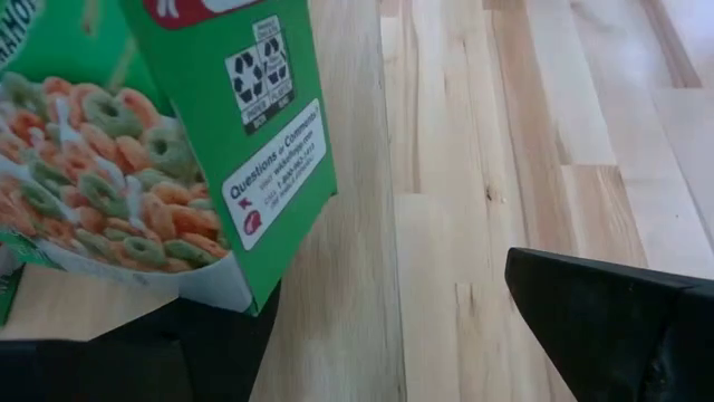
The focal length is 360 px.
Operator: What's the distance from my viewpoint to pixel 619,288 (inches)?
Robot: Roughly 2.7 in
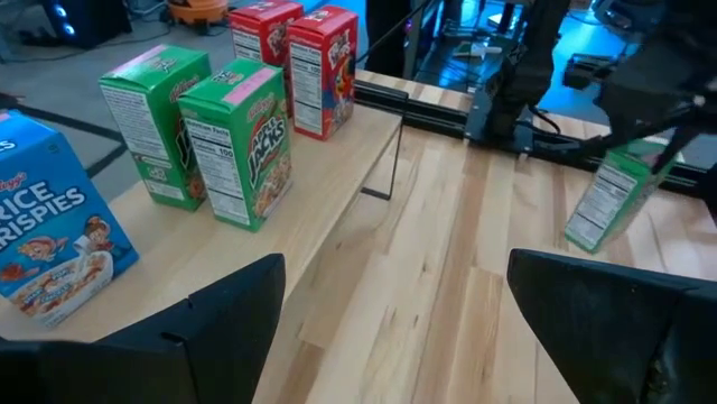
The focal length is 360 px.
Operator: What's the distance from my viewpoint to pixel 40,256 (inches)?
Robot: Roughly 8.7 in
